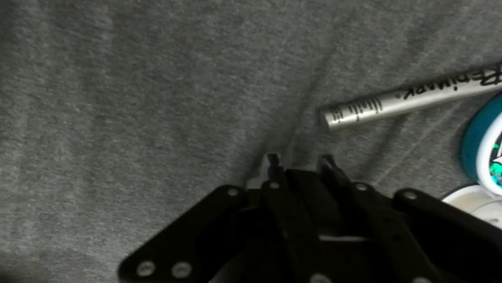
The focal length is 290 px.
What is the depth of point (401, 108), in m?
0.17
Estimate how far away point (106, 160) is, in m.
0.18
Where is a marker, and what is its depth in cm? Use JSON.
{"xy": [469, 83], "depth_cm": 17.2}
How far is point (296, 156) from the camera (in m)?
0.19
